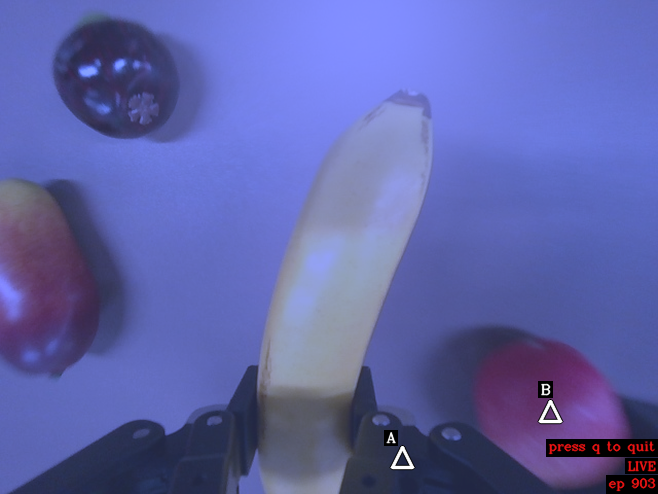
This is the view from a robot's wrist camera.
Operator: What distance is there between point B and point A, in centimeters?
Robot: 13.7 cm.
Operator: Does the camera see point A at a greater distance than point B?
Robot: No.
